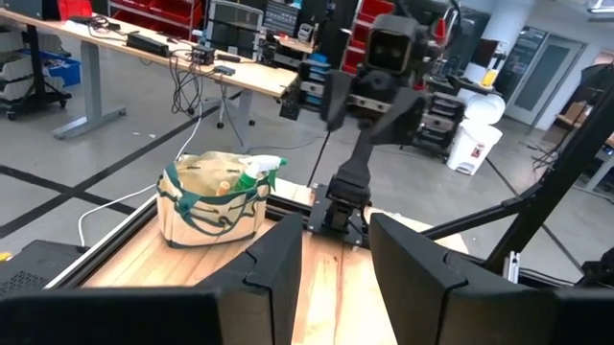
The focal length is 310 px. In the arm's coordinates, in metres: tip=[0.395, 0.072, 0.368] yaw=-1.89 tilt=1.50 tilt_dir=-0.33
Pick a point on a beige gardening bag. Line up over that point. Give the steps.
Beige gardening bag: pixel (213, 198)
Spot straight below the gripper: below the image
Offset right in the image ≈ -0.118 m
Offset up in the image ≈ 0.352 m
Image right, in the arm's axes = (cos(yaw), sin(yaw)) = (cos(-1.89), sin(-1.89)) = (-0.314, -0.949)
Image up, in the arm's axes = (-sin(yaw), cos(yaw)) = (0.949, -0.314)
Move = offset right × image right + offset up × image up = -0.118 × (-0.314, -0.949) + 0.352 × (0.949, -0.314) = (0.371, 0.001) m
Goal = tip + move = (0.395, 0.072) + (0.371, 0.001) = (0.766, 0.073) m
Length of the move = √(0.371² + 0.001²) = 0.371 m
Lined up already (within 0.02 m)? 0.371 ≥ 0.02, so no
